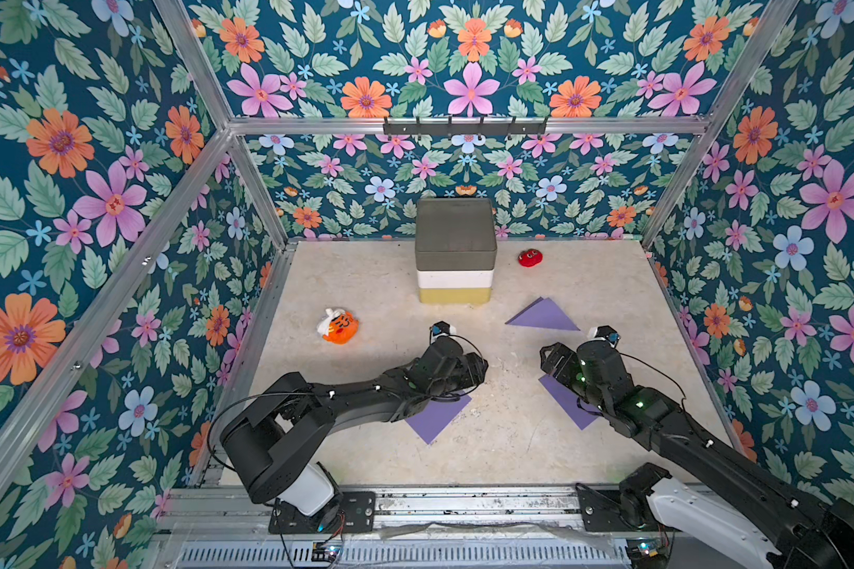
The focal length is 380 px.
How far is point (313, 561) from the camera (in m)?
0.719
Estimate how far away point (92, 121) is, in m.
0.616
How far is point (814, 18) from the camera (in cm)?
70.6
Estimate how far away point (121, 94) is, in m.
0.666
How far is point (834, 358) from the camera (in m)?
0.678
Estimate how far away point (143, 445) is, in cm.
72.2
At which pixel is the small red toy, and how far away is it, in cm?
(529, 258), 113.8 cm
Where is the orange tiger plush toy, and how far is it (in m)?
(338, 326), 0.964 m
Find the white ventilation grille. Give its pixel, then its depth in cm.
(492, 554), 71.3 cm
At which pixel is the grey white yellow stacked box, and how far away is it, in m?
(456, 237), 1.189 m
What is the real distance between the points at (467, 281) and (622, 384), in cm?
47.5
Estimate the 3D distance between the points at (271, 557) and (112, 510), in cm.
28.1
